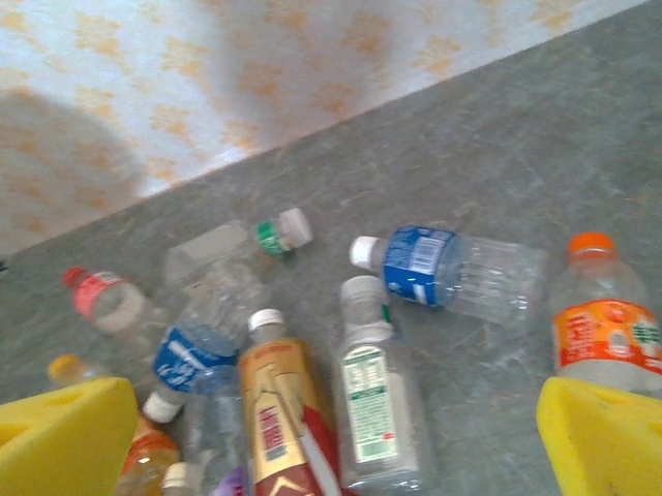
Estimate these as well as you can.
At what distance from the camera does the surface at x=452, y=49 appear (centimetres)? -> About 49.8 centimetres from the camera.
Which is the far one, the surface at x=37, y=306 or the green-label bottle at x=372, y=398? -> The farther one is the surface at x=37, y=306.
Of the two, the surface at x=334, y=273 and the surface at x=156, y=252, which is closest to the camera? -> The nearer one is the surface at x=334, y=273.
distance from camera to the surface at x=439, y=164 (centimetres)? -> Depth: 45.0 centimetres.
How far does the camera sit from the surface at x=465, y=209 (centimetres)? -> It's about 40.4 centimetres away.
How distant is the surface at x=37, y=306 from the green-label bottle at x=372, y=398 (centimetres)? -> It comes to 57.7 centimetres.
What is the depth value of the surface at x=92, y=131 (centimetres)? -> 56.0 centimetres, roughly.
